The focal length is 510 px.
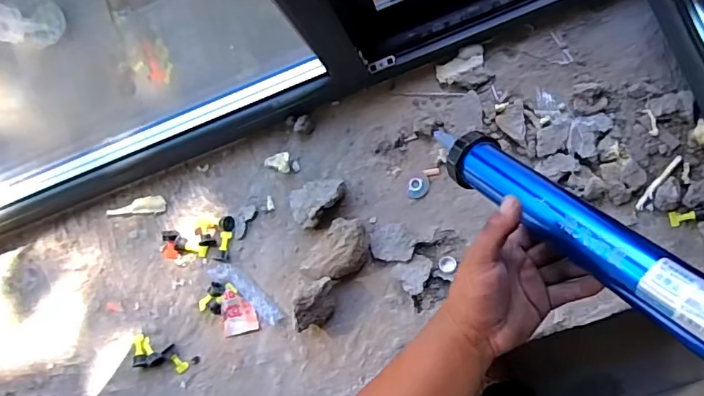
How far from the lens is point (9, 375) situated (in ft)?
3.81

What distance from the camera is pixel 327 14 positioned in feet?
2.46

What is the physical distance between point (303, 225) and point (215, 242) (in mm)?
200

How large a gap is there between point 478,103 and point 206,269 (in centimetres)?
64.0

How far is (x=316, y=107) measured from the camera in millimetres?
1047

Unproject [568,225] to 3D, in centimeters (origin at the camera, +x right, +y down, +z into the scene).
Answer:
(19.3, 2.4, 43.0)

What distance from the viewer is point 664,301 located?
34.5cm

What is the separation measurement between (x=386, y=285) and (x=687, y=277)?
2.178ft

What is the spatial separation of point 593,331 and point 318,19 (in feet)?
3.44

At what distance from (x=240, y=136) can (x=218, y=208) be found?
0.511ft

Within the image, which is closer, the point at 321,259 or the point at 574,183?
the point at 574,183

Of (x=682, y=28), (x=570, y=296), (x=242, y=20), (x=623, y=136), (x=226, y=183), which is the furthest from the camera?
(x=242, y=20)

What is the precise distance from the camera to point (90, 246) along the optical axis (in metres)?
1.17

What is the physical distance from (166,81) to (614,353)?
1.27 m

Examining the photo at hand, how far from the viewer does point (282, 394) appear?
100.5 cm

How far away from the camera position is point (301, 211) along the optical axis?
0.99m

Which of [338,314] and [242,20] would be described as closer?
[338,314]

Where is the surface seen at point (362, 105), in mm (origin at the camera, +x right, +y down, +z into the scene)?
(28, -184, 1038)

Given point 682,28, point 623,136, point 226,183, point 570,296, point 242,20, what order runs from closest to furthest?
point 570,296 < point 682,28 < point 623,136 < point 226,183 < point 242,20

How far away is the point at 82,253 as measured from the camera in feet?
3.83

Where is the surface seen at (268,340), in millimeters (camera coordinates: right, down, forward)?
(-163, 290, 1027)

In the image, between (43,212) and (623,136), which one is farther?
(43,212)

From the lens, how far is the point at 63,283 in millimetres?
1178
